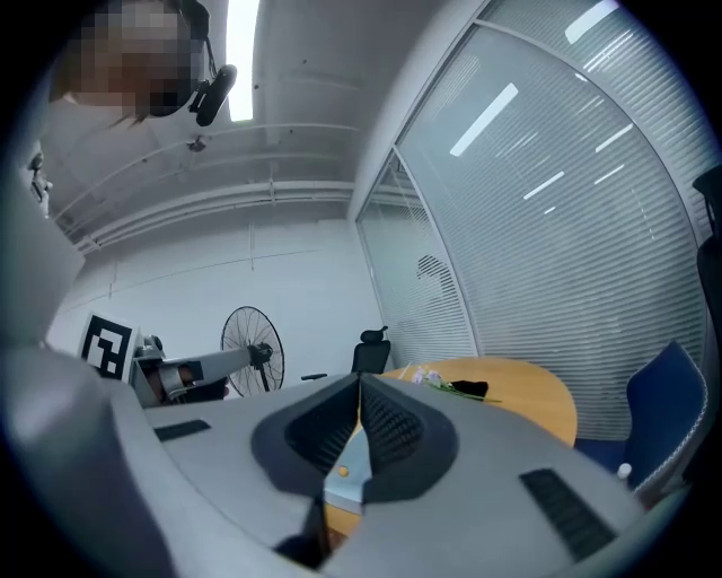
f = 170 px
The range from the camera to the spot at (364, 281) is 2.12 metres.
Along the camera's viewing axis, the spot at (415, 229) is 1.19 metres out.
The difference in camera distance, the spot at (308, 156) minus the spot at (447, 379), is 1.20 metres.
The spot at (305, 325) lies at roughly 1.80 metres from the camera.
